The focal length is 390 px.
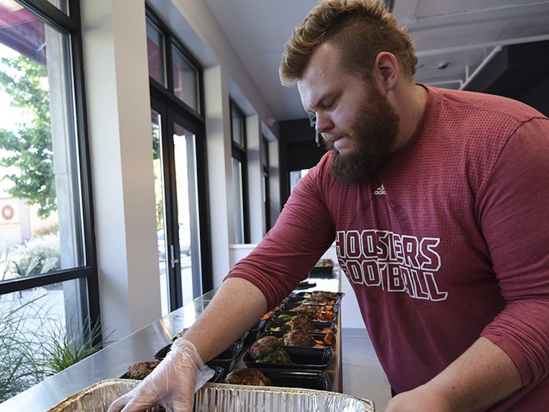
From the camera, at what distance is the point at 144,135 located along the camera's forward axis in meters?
2.16

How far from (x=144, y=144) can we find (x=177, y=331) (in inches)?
45.7

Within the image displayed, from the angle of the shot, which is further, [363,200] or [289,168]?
[289,168]

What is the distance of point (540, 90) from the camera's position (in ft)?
15.7

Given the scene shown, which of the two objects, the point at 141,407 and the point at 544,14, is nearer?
the point at 141,407

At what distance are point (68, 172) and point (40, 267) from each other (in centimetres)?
51

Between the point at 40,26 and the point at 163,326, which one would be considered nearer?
the point at 163,326

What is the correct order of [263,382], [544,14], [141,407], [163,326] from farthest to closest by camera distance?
[544,14] → [163,326] → [263,382] → [141,407]

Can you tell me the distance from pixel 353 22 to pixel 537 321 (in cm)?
63

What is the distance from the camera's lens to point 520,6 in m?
3.50

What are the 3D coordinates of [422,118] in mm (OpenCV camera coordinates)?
(315, -186, 863)

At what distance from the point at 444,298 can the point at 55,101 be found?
198cm

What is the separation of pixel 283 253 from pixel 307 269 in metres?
0.09

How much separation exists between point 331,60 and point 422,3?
10.2 feet

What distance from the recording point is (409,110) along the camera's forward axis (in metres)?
0.86

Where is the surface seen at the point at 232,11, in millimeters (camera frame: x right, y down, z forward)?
(-376, -1722, 3480)

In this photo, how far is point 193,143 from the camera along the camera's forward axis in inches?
147

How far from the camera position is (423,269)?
32.0 inches

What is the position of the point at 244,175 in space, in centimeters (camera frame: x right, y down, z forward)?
(-46, -47, 594)

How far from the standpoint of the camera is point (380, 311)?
3.09 ft

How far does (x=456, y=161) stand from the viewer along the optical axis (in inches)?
30.3

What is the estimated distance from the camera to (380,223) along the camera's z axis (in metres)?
0.91

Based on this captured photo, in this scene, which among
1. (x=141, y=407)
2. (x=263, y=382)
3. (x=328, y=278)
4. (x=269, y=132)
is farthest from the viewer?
(x=269, y=132)
